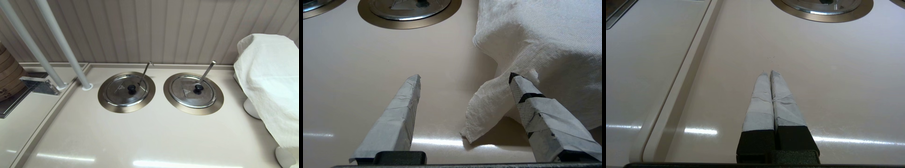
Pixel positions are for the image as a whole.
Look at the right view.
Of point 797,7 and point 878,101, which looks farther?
point 797,7

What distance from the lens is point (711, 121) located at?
0.23m

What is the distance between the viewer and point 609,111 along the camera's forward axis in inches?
9.59

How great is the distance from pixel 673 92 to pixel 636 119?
71 mm

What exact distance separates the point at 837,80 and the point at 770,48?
14.9cm

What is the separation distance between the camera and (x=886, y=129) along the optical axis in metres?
0.23

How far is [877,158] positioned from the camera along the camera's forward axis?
8.00 inches

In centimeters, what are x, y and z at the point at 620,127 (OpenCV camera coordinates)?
(-20.5, 6.4, 22.7)

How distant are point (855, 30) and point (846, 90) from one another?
7.66 inches

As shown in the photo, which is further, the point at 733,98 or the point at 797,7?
the point at 797,7

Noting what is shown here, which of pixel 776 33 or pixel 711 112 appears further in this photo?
pixel 776 33

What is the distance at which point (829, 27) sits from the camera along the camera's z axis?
1.237ft

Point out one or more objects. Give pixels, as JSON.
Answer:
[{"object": "ring", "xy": [850, 16]}]

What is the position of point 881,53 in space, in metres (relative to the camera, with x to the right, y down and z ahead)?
(0.270, -0.070, 0.321)

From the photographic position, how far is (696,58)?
0.975 feet

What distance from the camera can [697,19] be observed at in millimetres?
362

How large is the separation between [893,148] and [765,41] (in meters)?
0.29

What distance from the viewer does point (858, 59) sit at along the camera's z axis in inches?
12.27
